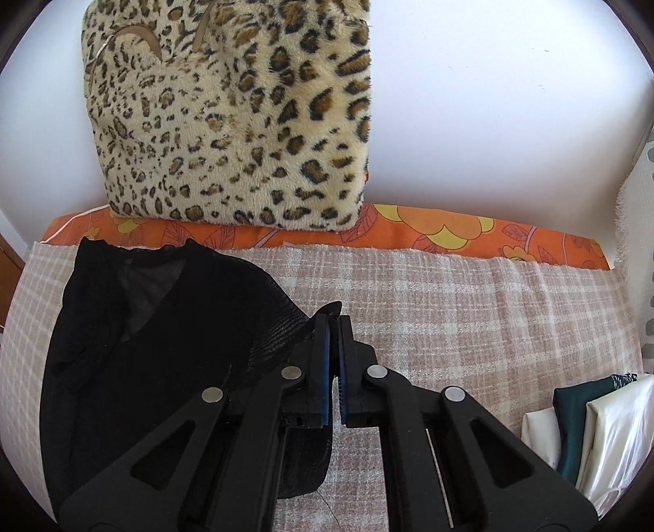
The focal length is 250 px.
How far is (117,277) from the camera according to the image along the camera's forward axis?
21.3 cm

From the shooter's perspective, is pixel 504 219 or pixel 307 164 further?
pixel 504 219

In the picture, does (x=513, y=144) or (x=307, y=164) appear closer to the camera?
(x=307, y=164)

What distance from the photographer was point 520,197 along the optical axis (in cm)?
29.3

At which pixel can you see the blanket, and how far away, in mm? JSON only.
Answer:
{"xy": [470, 319], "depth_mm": 194}

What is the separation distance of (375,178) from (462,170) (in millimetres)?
119

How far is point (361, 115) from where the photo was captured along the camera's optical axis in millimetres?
183

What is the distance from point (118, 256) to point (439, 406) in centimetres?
34.0

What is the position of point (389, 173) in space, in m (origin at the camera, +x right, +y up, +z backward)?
(0.078, 0.111, -0.303)

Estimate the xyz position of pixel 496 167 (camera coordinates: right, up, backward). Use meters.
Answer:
(0.225, 0.124, -0.268)

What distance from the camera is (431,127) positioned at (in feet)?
0.81

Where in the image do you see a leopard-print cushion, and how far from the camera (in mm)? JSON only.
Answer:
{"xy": [229, 122], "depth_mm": 199}

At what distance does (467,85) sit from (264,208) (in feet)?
0.85

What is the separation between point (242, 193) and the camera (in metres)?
0.23

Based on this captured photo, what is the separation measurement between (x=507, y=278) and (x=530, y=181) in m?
0.18

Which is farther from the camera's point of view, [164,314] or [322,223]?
[322,223]

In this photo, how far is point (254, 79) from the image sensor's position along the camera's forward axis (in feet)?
0.54

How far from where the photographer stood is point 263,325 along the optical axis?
18.0 cm

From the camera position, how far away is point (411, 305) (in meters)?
0.20
